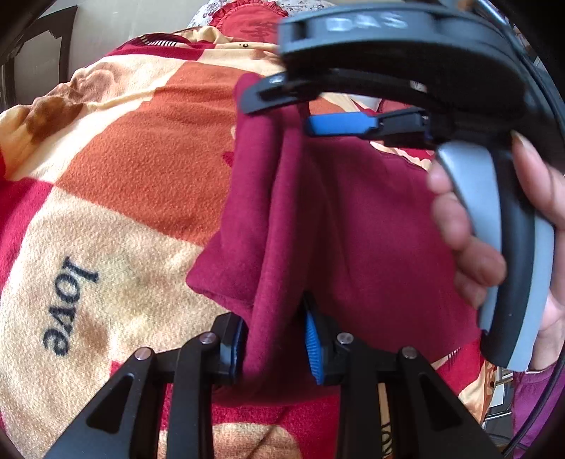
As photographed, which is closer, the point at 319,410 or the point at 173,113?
the point at 319,410

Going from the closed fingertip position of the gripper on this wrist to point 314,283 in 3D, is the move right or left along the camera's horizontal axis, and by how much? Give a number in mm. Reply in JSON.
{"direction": "right", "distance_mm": 24}

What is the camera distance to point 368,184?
181 millimetres

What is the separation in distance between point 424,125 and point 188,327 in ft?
0.602

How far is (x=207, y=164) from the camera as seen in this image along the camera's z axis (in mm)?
152

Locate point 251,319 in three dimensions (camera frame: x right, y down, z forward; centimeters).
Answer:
(-0.9, 3.2, 8.4)

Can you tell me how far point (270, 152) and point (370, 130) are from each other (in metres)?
0.076

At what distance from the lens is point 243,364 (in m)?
0.075

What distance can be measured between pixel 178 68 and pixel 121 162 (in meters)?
0.162

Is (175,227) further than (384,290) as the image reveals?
No

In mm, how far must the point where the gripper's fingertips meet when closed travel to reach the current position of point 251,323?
47

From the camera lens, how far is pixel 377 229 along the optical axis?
165 mm

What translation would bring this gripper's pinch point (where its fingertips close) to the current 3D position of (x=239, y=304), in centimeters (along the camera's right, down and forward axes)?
(-1.5, -0.6, -3.5)

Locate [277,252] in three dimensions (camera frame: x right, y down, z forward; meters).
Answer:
(0.002, 0.005, 0.092)

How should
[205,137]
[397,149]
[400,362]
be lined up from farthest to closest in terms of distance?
1. [397,149]
2. [205,137]
3. [400,362]

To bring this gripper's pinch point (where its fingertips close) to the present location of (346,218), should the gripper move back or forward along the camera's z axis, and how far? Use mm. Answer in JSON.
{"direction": "forward", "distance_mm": 24}

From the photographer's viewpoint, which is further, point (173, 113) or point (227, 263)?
point (173, 113)

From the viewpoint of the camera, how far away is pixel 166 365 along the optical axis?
0.064 m

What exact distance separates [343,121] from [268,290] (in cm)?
12.6

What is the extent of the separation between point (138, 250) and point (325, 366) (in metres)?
0.109

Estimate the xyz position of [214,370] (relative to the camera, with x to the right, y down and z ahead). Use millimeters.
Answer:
(-21, 46, 66)

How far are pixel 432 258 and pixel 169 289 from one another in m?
0.236

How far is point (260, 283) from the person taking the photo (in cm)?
8.9

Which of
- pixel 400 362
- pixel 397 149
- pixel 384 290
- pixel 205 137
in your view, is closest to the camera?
pixel 400 362

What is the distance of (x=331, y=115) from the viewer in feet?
0.447

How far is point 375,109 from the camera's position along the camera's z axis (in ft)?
2.188

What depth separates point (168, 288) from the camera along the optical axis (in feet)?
0.354
